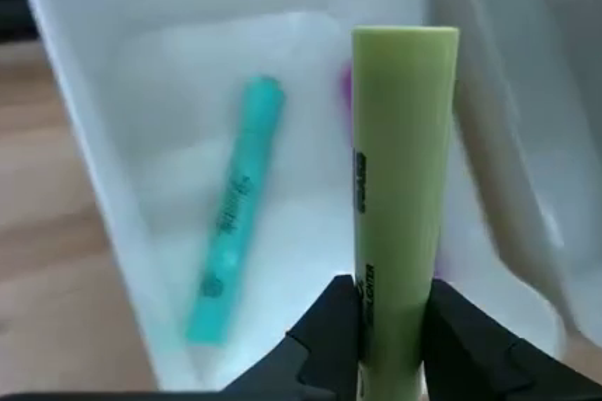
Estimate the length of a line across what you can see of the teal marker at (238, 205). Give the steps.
Physical size ≈ 11.9 cm
Edge pixels: (205, 344), (270, 77)
Size in pixels = sqrt((270 - 205)^2 + (344 - 77)^2) = 275 px
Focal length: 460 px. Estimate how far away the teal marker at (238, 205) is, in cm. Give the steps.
Distance from the camera = focal length * physical size / size in pixels = 460 * 11.9 / 275 = 19.9 cm
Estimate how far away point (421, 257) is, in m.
0.087
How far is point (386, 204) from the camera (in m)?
0.082
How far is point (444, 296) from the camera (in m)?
0.093
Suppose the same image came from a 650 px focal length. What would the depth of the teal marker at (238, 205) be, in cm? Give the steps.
Distance from the camera = focal length * physical size / size in pixels = 650 * 11.9 / 275 = 28.1 cm
